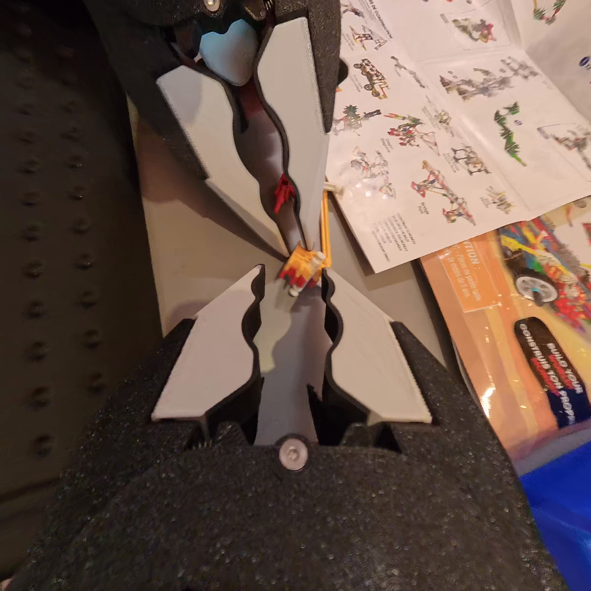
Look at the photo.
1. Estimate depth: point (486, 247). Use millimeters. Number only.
182
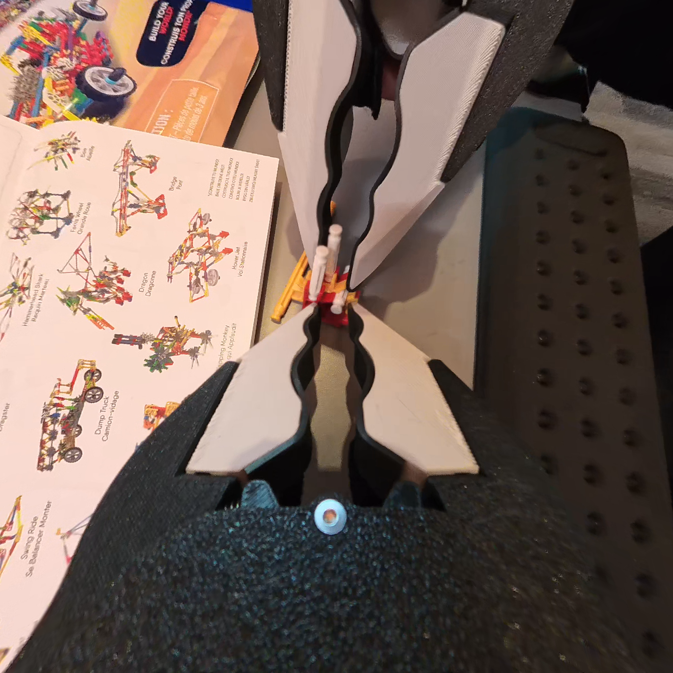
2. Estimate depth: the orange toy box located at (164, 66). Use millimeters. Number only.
190
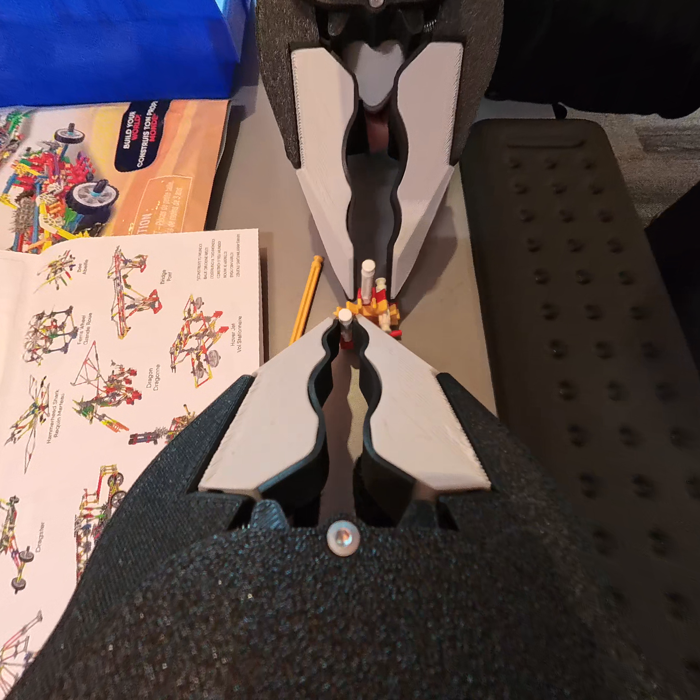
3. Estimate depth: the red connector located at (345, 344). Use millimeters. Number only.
127
